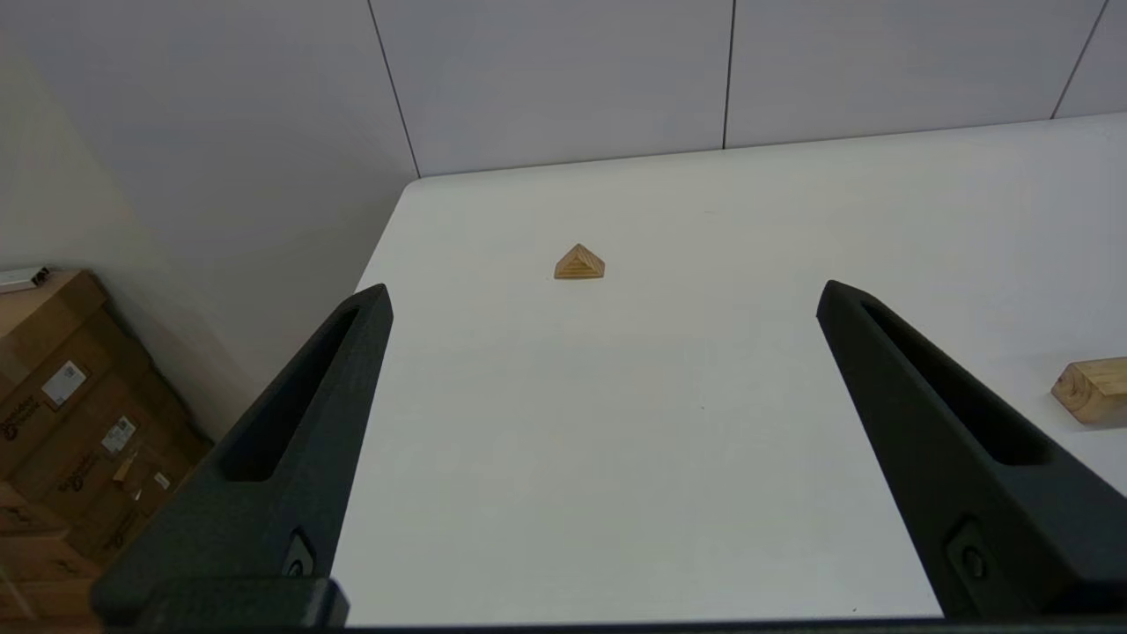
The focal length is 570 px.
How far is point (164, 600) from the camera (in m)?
0.06
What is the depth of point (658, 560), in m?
0.33
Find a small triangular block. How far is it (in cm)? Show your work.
Location: (581, 265)
Edge pixels: (559, 261), (602, 261)
Span in the image = 602 - 559 = 43 px
Real span ~ 4.1 cm
Distance = focal length * real span / span in the image = 570 * 4.1 / 43 = 54.3 cm
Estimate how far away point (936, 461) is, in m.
0.08
